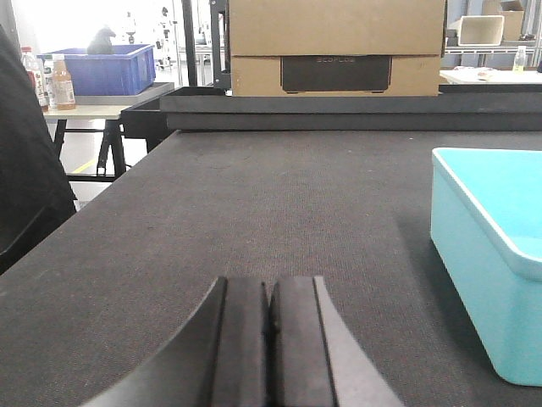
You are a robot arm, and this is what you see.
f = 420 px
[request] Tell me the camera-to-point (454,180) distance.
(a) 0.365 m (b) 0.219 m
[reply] (a)
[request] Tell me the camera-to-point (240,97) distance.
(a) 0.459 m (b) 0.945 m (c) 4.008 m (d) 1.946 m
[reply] (b)
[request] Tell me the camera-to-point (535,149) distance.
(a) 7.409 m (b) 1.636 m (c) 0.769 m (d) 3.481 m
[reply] (c)
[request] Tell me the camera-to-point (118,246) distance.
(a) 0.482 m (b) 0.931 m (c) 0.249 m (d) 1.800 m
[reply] (a)
